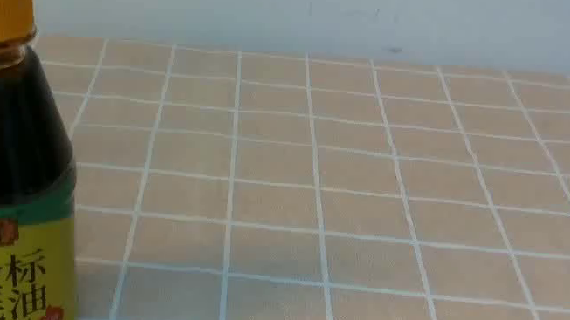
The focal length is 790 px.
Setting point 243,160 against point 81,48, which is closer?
point 243,160

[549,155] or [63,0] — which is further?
[63,0]

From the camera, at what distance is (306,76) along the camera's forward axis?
0.579 metres

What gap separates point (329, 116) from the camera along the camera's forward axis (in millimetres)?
531

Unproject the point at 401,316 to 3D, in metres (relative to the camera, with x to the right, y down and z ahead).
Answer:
(0.053, 0.073, 0.372)

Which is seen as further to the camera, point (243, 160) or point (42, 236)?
point (243, 160)

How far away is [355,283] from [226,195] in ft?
0.306

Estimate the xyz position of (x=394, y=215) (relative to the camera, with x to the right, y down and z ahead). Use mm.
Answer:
(60, 31, 442)

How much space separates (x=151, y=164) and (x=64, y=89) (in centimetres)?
10.8

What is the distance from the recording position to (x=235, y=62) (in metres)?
0.586

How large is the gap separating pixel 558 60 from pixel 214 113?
0.290 m

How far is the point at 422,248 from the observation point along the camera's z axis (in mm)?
419

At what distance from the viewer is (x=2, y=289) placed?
28.2 centimetres

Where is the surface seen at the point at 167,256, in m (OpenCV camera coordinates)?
(-0.058, 0.048, 0.388)

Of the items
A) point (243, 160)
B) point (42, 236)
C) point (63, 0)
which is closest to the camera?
point (42, 236)

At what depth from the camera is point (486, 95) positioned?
1.919ft

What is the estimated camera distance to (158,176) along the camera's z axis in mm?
446

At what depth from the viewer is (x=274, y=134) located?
50.1cm

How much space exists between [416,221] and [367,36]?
22.7cm

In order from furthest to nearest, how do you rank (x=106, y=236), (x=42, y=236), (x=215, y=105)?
(x=215, y=105), (x=106, y=236), (x=42, y=236)

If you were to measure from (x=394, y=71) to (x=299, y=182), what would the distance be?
179 mm

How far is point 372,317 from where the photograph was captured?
0.369 meters
